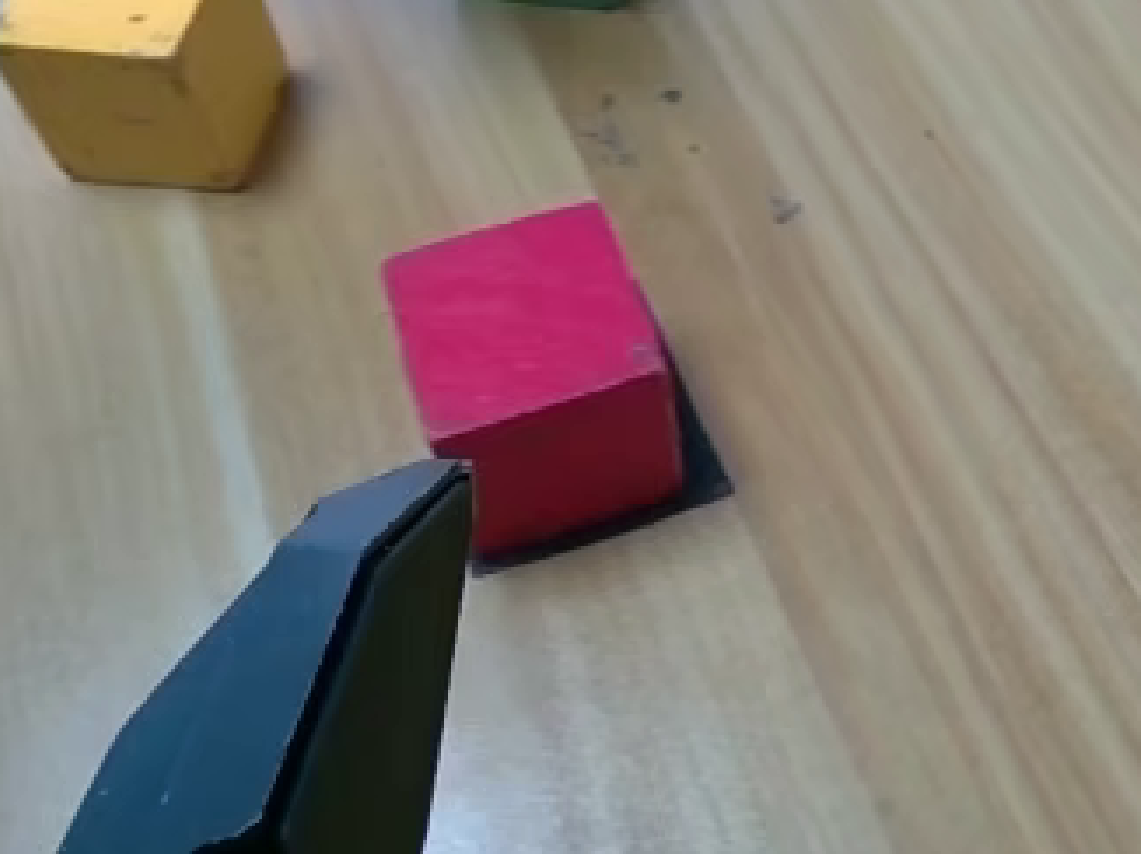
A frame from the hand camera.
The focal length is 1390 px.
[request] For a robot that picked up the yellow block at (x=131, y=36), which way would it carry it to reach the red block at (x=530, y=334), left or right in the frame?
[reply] right
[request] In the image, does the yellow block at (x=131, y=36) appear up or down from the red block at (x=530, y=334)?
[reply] up
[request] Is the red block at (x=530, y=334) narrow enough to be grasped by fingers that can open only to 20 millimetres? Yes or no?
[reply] no
